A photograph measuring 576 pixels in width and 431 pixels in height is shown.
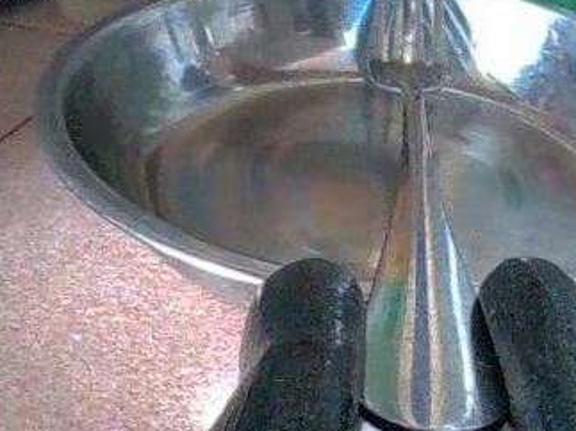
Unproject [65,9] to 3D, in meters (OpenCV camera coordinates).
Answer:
(-0.081, -0.076, 0.281)

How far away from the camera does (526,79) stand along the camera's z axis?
21.1 cm

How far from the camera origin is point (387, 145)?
215 mm

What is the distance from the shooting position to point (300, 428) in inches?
2.57

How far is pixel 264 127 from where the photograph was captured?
204 millimetres

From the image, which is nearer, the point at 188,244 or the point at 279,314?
the point at 279,314

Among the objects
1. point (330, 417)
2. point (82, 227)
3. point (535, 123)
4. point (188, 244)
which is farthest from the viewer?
point (535, 123)

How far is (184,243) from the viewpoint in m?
0.125

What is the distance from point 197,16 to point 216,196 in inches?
2.25

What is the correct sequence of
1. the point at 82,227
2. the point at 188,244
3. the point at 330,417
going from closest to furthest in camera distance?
the point at 330,417
the point at 188,244
the point at 82,227

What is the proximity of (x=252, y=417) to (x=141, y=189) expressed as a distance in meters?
0.113

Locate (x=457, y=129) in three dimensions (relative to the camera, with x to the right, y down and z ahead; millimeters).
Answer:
(52, -26, 216)

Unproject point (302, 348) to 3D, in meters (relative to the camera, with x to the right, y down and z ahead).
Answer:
(0.002, 0.015, 0.078)

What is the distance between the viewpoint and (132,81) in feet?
0.632

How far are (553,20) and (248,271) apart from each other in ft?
0.457

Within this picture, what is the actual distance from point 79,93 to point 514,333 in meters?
0.125

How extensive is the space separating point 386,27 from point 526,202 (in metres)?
0.072

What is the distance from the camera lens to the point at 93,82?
180 mm

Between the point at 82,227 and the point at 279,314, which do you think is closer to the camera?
the point at 279,314

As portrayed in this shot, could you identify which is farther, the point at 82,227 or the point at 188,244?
the point at 82,227

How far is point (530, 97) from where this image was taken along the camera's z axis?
0.209 m

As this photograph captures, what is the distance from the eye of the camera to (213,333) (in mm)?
149
